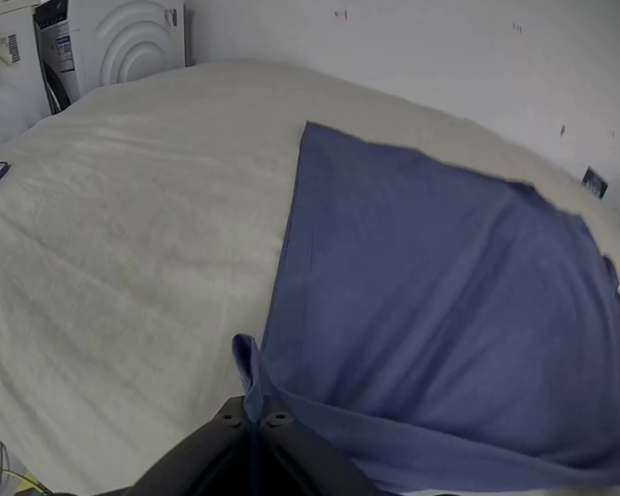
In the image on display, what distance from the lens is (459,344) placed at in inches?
7.48

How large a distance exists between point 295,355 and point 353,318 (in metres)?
0.051

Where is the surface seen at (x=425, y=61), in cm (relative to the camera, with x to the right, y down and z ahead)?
(45.6, -68.7, 87.1)

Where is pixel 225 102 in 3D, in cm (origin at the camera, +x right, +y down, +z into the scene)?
(-14.4, -27.2, 46.7)

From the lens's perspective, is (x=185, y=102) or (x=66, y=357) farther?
(x=185, y=102)

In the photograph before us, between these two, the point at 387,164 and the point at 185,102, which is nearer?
the point at 387,164

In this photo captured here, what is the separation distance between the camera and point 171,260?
195 millimetres

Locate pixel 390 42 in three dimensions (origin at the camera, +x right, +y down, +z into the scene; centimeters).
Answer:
(33.0, -75.2, 86.3)

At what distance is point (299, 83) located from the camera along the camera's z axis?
0.683 meters

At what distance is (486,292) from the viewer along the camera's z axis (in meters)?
0.234

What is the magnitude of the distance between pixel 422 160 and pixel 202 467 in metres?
0.461

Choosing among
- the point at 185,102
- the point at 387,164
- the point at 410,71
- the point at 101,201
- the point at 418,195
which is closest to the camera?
the point at 101,201

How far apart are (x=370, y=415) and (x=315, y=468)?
10.1 cm

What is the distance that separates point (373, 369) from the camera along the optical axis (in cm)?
16.6

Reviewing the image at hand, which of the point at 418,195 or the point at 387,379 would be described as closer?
the point at 387,379

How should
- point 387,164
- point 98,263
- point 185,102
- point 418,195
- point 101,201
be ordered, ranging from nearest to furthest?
point 98,263 → point 101,201 → point 418,195 → point 387,164 → point 185,102

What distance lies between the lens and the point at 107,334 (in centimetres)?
14.2

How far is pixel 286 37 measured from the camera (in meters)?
0.931

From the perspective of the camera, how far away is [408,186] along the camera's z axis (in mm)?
342

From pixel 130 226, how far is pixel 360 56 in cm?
106.7

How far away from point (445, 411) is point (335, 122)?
44.9 cm

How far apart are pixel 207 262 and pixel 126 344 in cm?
8.4

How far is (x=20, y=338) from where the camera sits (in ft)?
0.382
